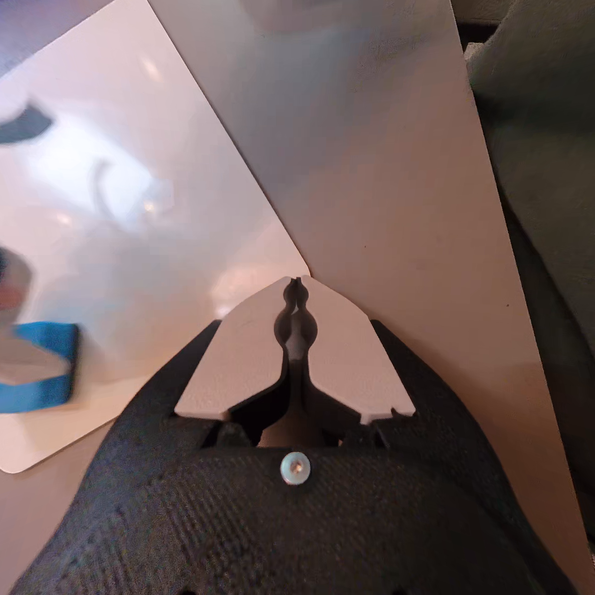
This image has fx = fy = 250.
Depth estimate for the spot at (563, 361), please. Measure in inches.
Roughly 5 in.
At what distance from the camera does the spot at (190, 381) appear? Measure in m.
Roughly 0.07 m.
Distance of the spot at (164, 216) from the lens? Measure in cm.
Roughly 17 cm.
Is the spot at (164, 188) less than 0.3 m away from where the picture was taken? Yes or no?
Yes.
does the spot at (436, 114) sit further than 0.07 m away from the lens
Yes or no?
Yes.
